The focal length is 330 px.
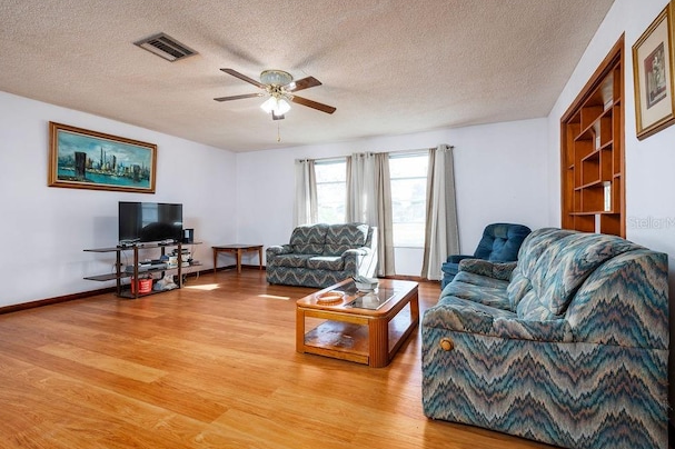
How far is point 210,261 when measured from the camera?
6256 mm

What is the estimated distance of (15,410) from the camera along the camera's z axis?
178 centimetres

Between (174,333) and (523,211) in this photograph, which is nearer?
(174,333)

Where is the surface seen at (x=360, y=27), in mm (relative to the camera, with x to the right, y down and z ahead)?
(165, -1395, 2294)

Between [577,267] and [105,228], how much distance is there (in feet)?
17.3

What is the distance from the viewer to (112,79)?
10.4 feet

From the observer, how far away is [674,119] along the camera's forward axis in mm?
1384

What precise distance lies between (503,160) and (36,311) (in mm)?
6194

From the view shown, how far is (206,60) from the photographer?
9.07ft

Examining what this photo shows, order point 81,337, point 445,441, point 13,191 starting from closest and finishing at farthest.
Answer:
point 445,441
point 81,337
point 13,191

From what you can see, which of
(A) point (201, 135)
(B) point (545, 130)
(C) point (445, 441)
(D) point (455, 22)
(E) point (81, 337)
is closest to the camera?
(C) point (445, 441)

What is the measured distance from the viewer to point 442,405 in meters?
1.64

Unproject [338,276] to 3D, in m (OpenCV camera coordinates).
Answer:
(0.02, 0.74, 4.69)

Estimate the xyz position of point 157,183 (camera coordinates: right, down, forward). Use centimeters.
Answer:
(-286, -65, 518)

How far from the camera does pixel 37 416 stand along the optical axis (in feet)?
5.67

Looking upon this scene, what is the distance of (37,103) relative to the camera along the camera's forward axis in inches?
149

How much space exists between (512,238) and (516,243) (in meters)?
0.10

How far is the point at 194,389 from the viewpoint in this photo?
1991mm

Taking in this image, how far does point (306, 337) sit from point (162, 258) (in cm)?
321

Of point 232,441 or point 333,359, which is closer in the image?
point 232,441

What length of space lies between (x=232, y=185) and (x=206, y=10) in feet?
16.0

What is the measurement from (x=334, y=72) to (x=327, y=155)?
299 cm

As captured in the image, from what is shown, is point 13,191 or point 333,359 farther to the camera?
point 13,191
